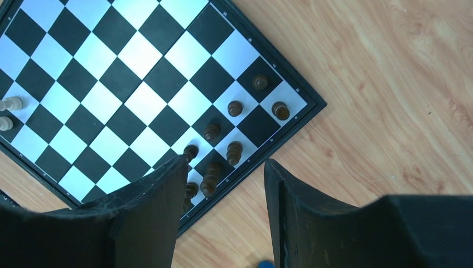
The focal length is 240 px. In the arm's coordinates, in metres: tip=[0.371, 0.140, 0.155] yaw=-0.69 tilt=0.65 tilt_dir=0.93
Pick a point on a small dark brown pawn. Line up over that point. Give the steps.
Small dark brown pawn: pixel (280, 109)
Where the gripper would land: (233, 125)
Gap right in the picture ≈ 0.045 m
Gap up in the picture ≈ 0.022 m
Picture right, in the arm's axes = (cos(yaw), sin(yaw)) = (cos(-0.69), sin(-0.69)) = (0.771, -0.637)
Picture up, in the arm's axes = (-sin(yaw), cos(yaw)) = (0.637, 0.771)
Move = gap right * picture right + gap up * picture up = 0.045 * (0.771, -0.637) + 0.022 * (0.637, 0.771) = (0.049, -0.012) m
Goal = tip + move = (0.371, 0.140) + (0.049, -0.012) = (0.420, 0.128) m
Length of the move = sqrt(0.049^2 + (-0.012)^2) = 0.050 m
Lined up already (within 0.02 m)? 0.050 >= 0.02, so no
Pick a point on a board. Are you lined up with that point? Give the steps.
Board: pixel (127, 72)
Where the gripper would land: (233, 125)
Gap right in the picture ≈ -0.115 m
Gap up in the picture ≈ 0.058 m
Picture right, in the arm's axes = (cos(yaw), sin(yaw)) = (cos(-0.69), sin(-0.69)) = (0.771, -0.637)
Picture up, in the arm's axes = (-sin(yaw), cos(yaw)) = (0.637, 0.771)
Move = gap right * picture right + gap up * picture up = -0.115 * (0.771, -0.637) + 0.058 * (0.637, 0.771) = (-0.052, 0.118) m
Goal = tip + move = (0.371, 0.140) + (-0.052, 0.118) = (0.319, 0.258) m
Length of the move = sqrt((-0.052)^2 + 0.118^2) = 0.129 m
Lined up (within 0.02 m)? 0.129 >= 0.02, so no
